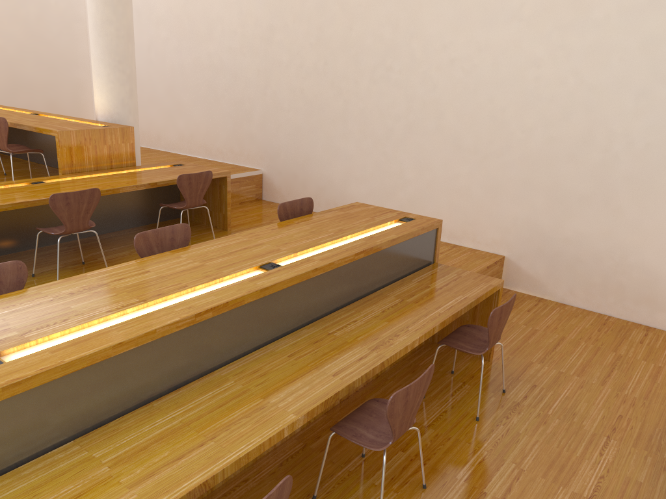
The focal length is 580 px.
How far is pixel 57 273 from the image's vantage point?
13.6 feet

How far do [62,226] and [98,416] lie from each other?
2.63 metres

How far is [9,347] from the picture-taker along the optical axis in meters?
2.08

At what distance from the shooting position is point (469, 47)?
521cm

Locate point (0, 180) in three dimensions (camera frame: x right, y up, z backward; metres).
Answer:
(-3.36, 0.70, -5.83)

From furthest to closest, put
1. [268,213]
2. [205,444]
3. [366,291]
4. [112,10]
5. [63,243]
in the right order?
1. [268,213]
2. [112,10]
3. [63,243]
4. [366,291]
5. [205,444]

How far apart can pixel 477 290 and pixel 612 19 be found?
2.52 meters

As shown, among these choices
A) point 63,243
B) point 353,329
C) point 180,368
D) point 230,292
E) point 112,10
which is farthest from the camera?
point 112,10

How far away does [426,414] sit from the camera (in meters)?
3.41

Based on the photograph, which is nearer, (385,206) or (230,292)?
(230,292)

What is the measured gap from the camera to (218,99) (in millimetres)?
7317

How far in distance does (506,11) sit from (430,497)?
4.04m

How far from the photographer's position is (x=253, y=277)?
2864mm

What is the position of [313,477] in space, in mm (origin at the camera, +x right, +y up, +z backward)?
(-94, -1125, -2839)

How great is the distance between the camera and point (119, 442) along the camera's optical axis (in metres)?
2.08

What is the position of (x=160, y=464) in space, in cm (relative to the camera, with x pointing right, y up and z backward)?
(-59, -74, -198)

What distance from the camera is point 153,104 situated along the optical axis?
8.12 m

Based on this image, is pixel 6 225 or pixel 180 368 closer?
pixel 180 368

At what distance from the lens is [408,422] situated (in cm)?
254

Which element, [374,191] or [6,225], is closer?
[6,225]

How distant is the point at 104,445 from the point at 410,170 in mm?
4375

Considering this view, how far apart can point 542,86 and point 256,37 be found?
3.40 metres

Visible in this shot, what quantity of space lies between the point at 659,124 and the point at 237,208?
14.1 ft
